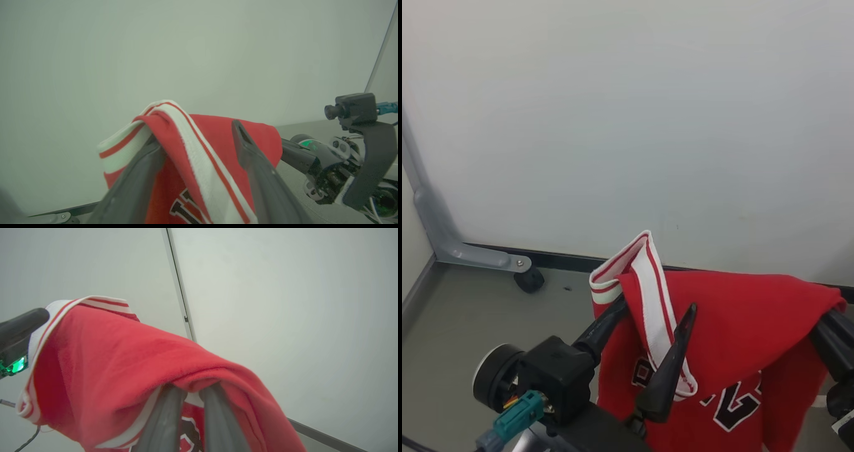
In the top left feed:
Using depth, how far is the surface at 207,59 from the surface at 272,45?
A) 21.0 in
B) 12.6 in
Answer: B
How much more remote from the camera is the surface at 277,102 than the surface at 138,74?
A) 13.4 in
B) 24.5 in
Answer: A
Quick one: depth of the surface at 159,62?
A) 20.5 in
B) 34.7 in
C) 99.9 in
D) 58.9 in
Answer: A
Depth-wise, which is further back, the surface at 272,45 or the surface at 101,101?
A) the surface at 101,101
B) the surface at 272,45
Answer: B
Distance of the surface at 101,101 relative to the surface at 277,102?
A) 33.1 in
B) 71.6 in
Answer: A
Find the depth of the surface at 207,59.
A) 10.6 in
B) 4.9 in
C) 49.7 in
D) 23.0 in
Answer: D
Say how far the surface at 138,74 is from the surface at 147,84.
A) 0.5 in
B) 1.7 in
C) 0.9 in
Answer: B
